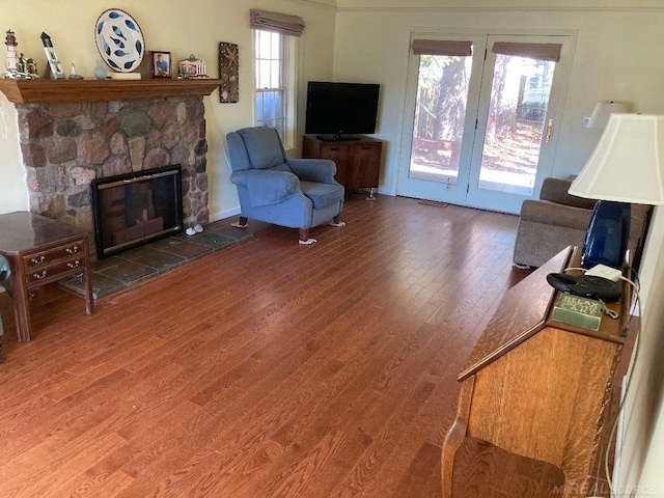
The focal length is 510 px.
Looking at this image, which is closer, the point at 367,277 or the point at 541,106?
the point at 367,277

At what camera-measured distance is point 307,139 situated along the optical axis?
638 cm

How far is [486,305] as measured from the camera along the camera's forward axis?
3.74 m

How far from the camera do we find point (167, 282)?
3.85 metres

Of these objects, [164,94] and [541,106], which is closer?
[164,94]

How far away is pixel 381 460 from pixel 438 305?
1663 mm

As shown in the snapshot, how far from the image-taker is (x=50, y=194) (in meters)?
3.63

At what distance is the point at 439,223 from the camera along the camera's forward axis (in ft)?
18.9

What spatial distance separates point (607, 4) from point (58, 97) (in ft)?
17.1

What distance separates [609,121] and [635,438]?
1.07m

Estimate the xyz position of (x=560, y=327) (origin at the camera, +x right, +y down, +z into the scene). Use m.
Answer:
(0.67, 0.23, 1.50)

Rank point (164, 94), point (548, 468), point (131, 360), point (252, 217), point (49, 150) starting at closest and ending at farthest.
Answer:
point (548, 468) → point (131, 360) → point (49, 150) → point (164, 94) → point (252, 217)

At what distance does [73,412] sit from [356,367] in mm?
1436

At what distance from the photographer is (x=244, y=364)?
9.39 feet

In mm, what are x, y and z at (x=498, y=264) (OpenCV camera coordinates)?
(1488, 134, 4590)

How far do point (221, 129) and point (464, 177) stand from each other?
310 centimetres

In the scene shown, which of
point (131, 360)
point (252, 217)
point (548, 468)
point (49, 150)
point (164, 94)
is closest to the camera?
point (548, 468)

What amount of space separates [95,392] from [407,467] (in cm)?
155

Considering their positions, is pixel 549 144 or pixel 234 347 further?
pixel 549 144

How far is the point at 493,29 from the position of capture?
588cm

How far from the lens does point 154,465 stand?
2.12 m

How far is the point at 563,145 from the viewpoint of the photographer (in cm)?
582

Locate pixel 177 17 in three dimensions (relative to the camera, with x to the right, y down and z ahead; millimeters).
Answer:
(-1318, -1983, 4395)
